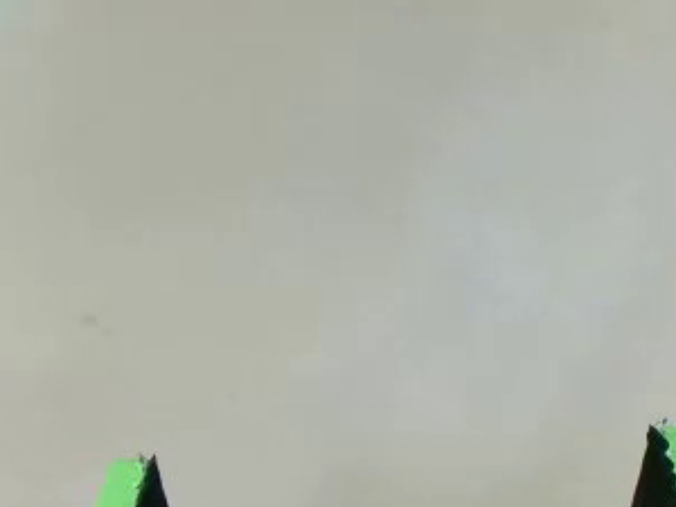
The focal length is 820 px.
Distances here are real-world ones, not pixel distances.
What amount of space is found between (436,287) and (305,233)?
7.4 centimetres

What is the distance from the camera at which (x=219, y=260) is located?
43.5 cm

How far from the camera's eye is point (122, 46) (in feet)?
1.539

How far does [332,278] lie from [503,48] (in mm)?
155

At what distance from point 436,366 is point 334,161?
0.396ft

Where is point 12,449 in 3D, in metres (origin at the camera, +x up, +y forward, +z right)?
(-0.112, 0.436, -0.188)

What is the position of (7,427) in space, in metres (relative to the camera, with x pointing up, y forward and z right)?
(-0.099, 0.439, -0.191)

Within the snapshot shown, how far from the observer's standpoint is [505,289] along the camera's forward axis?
1.331 feet

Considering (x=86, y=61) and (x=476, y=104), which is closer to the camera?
(x=476, y=104)

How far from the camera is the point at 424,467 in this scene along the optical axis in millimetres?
397

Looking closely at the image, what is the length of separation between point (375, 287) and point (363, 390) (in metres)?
0.053

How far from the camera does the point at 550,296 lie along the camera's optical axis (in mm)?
401

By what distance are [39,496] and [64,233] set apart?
15.1 centimetres

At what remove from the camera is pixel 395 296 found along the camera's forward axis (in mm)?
416

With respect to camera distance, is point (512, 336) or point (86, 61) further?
point (86, 61)

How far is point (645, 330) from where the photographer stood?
1.279ft

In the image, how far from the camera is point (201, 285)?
43.4cm

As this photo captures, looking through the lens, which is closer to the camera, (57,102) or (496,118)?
(496,118)

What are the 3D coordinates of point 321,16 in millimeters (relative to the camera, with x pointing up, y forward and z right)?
(134, 450, -10)

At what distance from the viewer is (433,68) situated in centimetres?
43.3

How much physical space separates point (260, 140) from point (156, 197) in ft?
0.216
